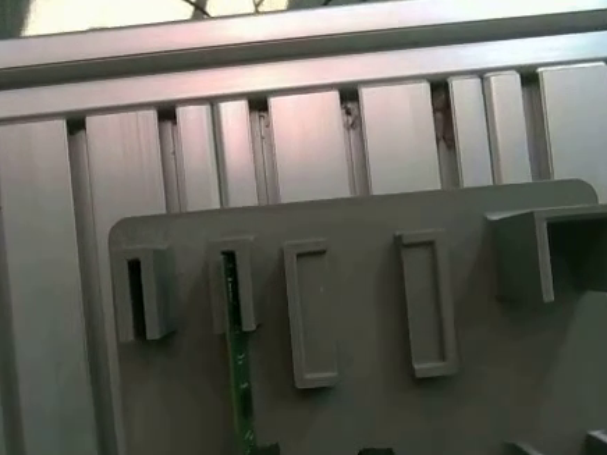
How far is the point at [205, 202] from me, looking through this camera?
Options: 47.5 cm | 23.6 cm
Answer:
23.6 cm
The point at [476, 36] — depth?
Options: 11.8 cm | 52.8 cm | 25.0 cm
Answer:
25.0 cm
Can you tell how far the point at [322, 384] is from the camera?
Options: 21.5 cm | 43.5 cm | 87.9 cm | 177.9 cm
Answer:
21.5 cm
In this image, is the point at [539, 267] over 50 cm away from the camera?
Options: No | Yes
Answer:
No
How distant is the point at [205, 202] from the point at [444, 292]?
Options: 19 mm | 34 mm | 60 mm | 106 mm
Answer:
106 mm
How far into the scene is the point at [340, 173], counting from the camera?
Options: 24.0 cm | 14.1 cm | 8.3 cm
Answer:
24.0 cm
